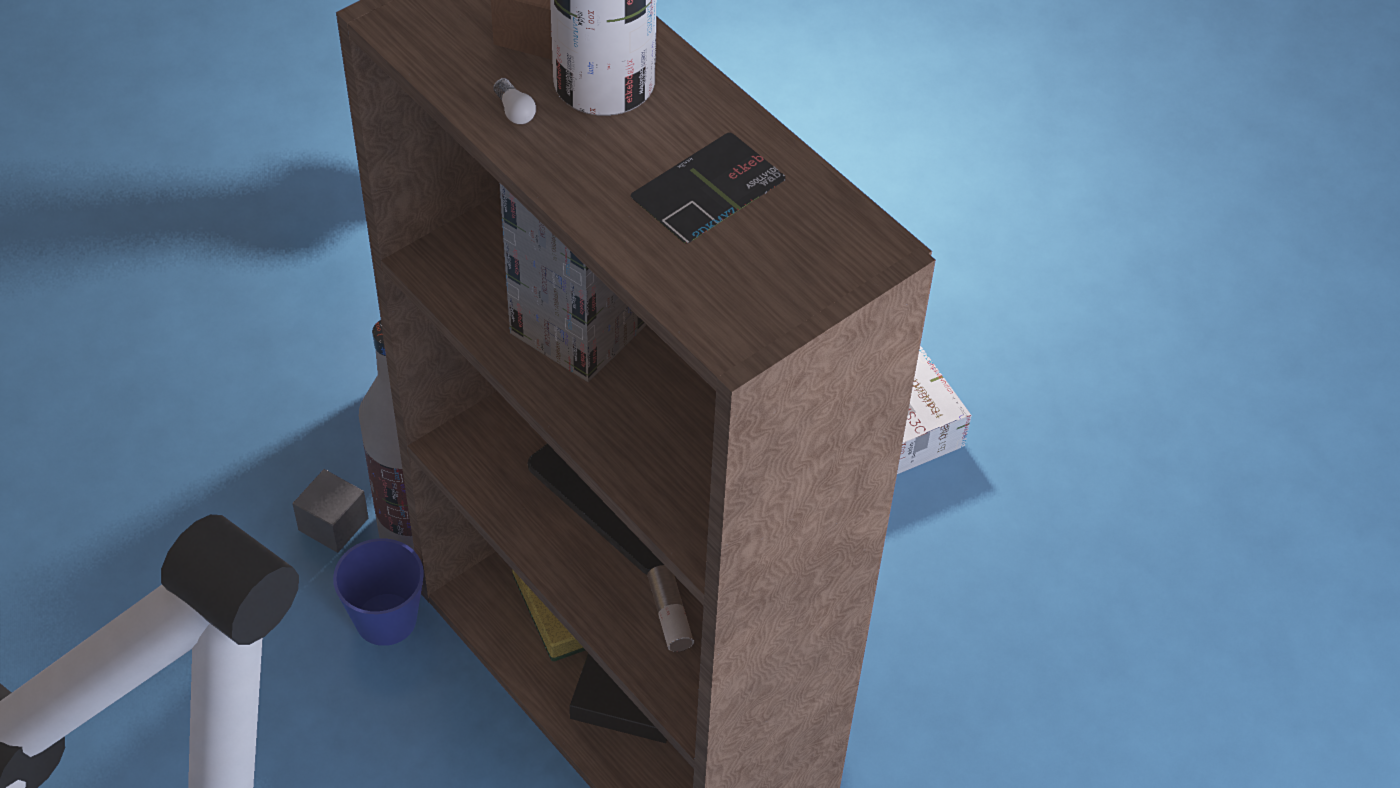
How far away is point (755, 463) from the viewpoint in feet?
4.211

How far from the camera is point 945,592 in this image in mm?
1985

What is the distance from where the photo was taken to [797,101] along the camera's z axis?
2.385 meters

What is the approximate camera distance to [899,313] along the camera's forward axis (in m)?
1.282

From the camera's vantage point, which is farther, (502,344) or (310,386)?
(310,386)

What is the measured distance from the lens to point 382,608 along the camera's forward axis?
6.401ft

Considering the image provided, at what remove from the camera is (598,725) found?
1870 millimetres

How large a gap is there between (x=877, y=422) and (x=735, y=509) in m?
0.125

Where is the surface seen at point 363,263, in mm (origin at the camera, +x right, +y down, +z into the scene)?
(-360, -140, 2216)

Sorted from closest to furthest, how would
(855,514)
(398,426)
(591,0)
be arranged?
(591,0)
(855,514)
(398,426)

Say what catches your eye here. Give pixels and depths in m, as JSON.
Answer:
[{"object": "bulb", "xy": [515, 102], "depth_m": 1.313}, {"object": "block", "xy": [330, 510], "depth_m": 1.964}]

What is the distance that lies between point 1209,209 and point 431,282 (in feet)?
3.527

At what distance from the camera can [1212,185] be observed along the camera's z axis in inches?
91.45

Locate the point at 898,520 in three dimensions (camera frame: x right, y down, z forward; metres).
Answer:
(0.195, 0.124, 2.034)

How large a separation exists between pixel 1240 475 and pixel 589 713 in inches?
27.95

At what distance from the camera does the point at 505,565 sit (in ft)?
6.473

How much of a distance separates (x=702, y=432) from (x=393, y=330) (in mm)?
302

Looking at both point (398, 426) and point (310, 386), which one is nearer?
point (398, 426)
